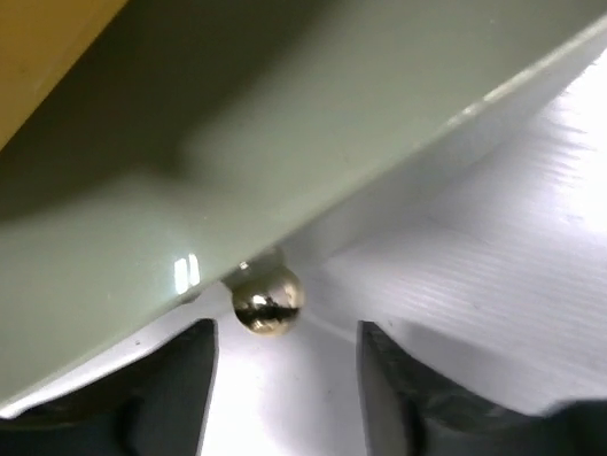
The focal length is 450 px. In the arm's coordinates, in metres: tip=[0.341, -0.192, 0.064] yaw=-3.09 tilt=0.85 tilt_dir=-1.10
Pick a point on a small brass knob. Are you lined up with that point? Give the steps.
Small brass knob: pixel (266, 301)
Where the gripper would land if lowered straight down: (339, 304)
Gap right in the picture ≈ -0.002 m
Gap up in the picture ≈ 0.011 m
Picture right, in the arm's axes = (cos(yaw), sin(yaw)) = (cos(-3.09), sin(-3.09)) = (-0.999, -0.052)
Picture up, in the arm's axes = (-sin(yaw), cos(yaw)) = (0.052, -0.999)
Move = gap right × picture right + gap up × picture up = -0.002 × (-0.999, -0.052) + 0.011 × (0.052, -0.999) = (0.003, -0.011) m
New position = tip + move = (0.341, -0.192) + (0.003, -0.011) = (0.344, -0.203) m
Length of the move = √(0.003² + (-0.011)²) = 0.011 m
Lined up (within 0.02 m)? 0.011 < 0.02, so yes
